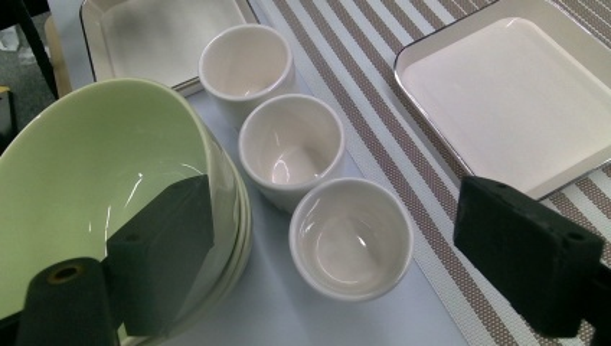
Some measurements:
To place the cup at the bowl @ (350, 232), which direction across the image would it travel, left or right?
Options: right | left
right
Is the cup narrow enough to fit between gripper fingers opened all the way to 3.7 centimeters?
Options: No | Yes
No
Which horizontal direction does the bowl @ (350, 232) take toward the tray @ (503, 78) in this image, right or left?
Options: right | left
right
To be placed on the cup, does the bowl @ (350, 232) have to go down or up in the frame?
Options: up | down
up
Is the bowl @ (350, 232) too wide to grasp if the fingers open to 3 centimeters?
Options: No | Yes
Yes
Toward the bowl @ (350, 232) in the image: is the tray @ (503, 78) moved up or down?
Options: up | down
down
